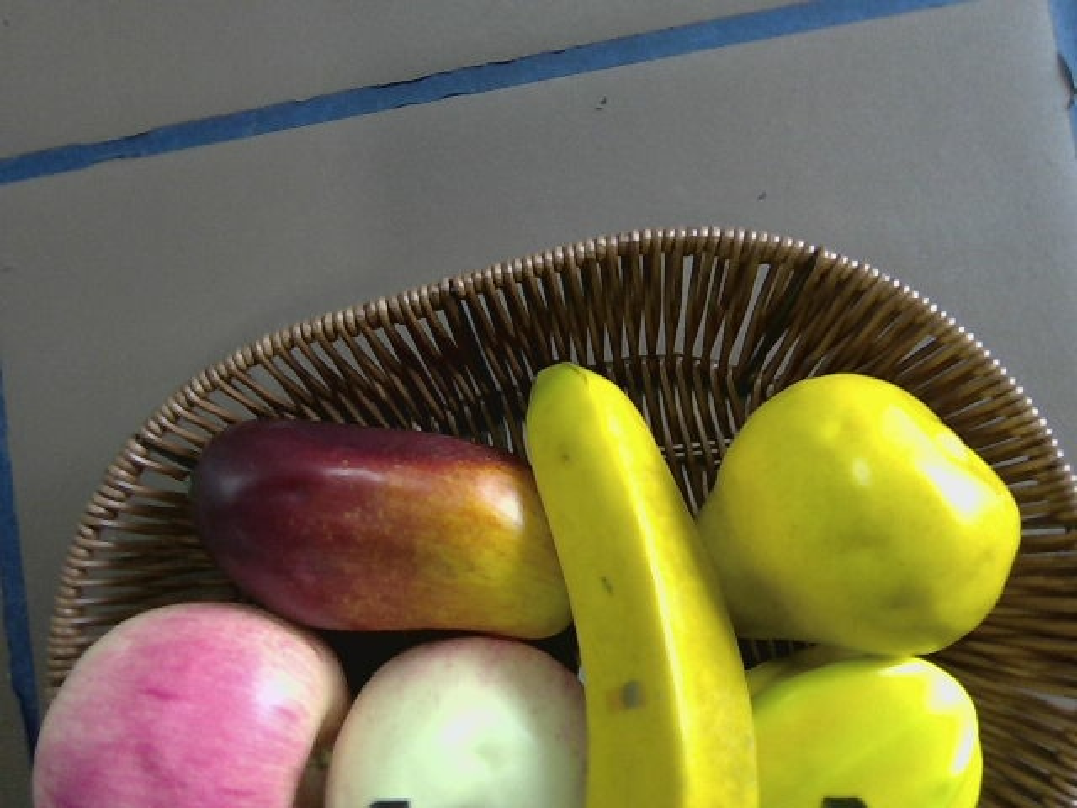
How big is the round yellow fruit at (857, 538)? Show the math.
True span ~ 7.0 cm
Edges: (845, 647), (877, 379)
Span in pixels = sqrt((877 - 845)**2 + (647 - 379)**2) = 270 px
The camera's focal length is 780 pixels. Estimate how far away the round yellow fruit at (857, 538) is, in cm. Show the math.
Distance = focal length * true span / span in pixels = 780 * 7.0 / 270 = 20.2 cm
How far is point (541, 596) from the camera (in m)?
0.213
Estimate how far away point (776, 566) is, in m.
0.202
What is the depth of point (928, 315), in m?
0.219
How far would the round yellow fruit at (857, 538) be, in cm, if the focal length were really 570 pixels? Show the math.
Distance = focal length * true span / span in pixels = 570 * 7.0 / 270 = 14.8 cm
